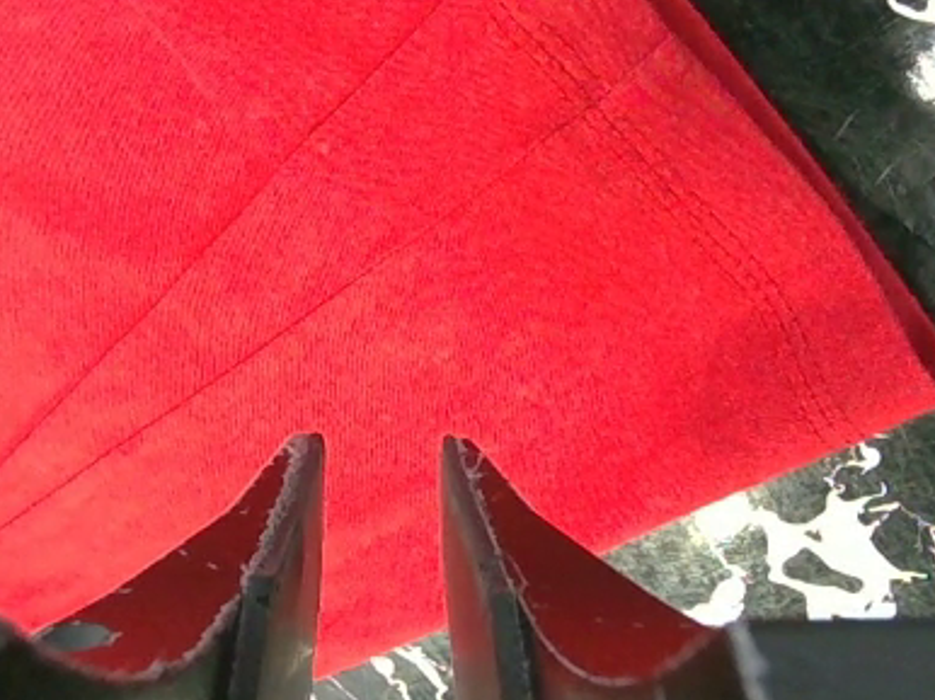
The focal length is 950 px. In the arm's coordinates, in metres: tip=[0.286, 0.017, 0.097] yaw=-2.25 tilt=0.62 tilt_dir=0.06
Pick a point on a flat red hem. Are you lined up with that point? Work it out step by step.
Flat red hem: pixel (90, 107)
Spot straight below the gripper: (536, 282)
Gap right in the picture ≈ -0.124 m
Gap up in the picture ≈ 0.031 m
Picture right, in the arm's axes = (cos(yaw), sin(yaw)) = (cos(-2.25), sin(-2.25)) = (-0.628, -0.778)
Picture up, in the arm's axes = (-sin(yaw), cos(yaw)) = (0.778, -0.628)
Move = gap right * picture right + gap up * picture up = -0.124 * (-0.628, -0.778) + 0.031 * (0.778, -0.628) = (0.102, 0.077) m
Target = tip + move = (0.286, 0.017) + (0.102, 0.077) = (0.388, 0.094) m
Distance to move = sqrt(0.102^2 + 0.077^2) = 0.128 m
Lined up (within 0.02 m)? 0.128 >= 0.02, so no
